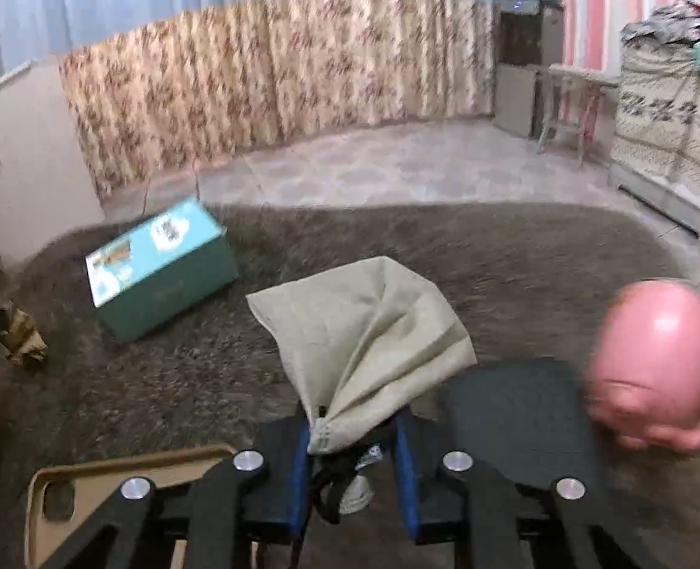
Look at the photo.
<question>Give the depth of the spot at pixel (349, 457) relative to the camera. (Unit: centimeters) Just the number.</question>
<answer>9.7</answer>
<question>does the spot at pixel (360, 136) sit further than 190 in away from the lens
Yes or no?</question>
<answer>No.</answer>
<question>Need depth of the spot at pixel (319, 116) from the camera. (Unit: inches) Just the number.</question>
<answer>86.4</answer>
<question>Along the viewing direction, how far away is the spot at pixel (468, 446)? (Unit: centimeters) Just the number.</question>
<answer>15.6</answer>
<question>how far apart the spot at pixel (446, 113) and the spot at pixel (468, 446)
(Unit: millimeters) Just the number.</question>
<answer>2730</answer>
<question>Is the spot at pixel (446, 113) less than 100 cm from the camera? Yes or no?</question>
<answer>No.</answer>
